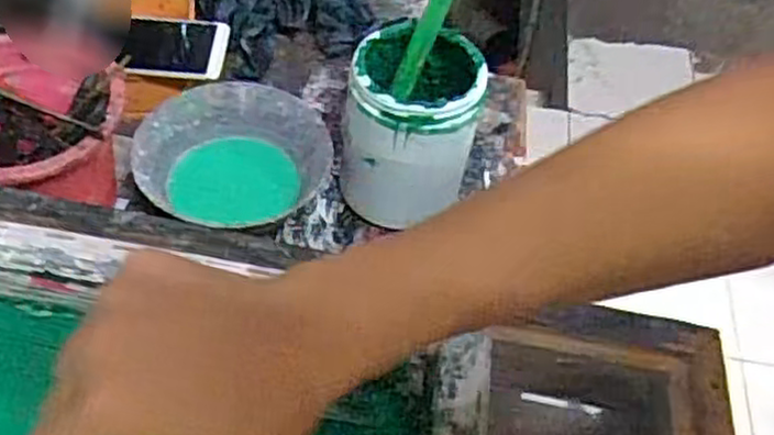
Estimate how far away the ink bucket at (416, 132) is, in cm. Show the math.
Edges: (415, 21), (368, 224)
Actual size: about 16.4 cm
Size in pixels = sqrt((415 - 368)^2 + (224 - 21)^2) = 208 px
Focal length: about 810 px
Depth = focal length * actual size / size in pixels = 810 * 16.4 / 208 = 63.9 cm
